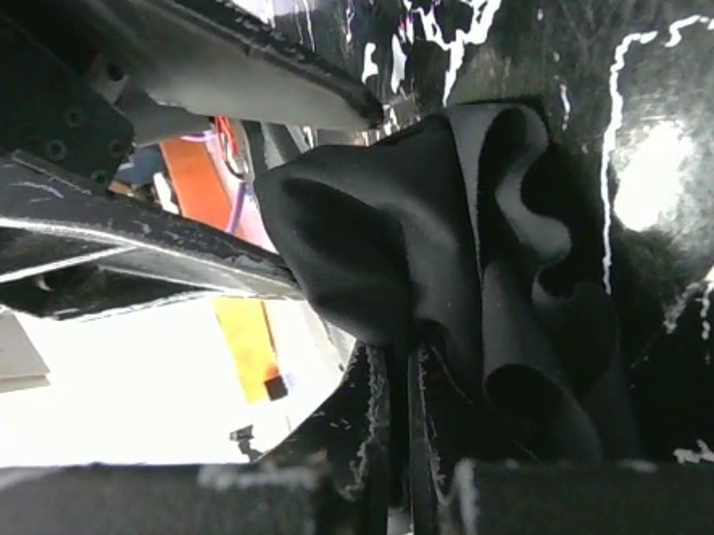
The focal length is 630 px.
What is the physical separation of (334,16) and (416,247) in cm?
8.7

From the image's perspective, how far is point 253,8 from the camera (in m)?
0.274

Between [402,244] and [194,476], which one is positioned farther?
[402,244]

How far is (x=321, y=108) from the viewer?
14.8cm

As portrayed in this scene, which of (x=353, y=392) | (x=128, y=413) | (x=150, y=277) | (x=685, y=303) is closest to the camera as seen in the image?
(x=685, y=303)

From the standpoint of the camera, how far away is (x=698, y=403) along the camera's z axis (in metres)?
0.079

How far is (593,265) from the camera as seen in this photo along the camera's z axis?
93 mm

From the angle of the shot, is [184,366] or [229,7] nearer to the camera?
[229,7]

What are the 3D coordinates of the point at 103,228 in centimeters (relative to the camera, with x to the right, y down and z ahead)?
(-4.7, -0.7, 12.1)

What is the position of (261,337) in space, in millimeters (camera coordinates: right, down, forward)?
(-112, 83, 763)

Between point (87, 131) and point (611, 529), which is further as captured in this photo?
point (87, 131)

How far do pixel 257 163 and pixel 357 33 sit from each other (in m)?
0.210

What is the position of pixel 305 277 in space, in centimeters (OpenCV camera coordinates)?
(-1.0, 0.2, 12.3)

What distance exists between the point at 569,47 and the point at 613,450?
0.057 metres

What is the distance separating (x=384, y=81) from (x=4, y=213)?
0.282 feet

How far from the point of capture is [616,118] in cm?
7.8

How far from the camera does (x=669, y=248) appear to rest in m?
0.076

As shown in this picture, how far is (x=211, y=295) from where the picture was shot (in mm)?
147

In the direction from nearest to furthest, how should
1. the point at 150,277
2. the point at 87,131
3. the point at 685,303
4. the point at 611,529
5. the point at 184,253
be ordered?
the point at 611,529
the point at 685,303
the point at 184,253
the point at 150,277
the point at 87,131

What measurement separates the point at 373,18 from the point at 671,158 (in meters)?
0.095

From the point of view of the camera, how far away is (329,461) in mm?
77

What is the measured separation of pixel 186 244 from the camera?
0.409 feet

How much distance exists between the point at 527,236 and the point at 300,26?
142 millimetres
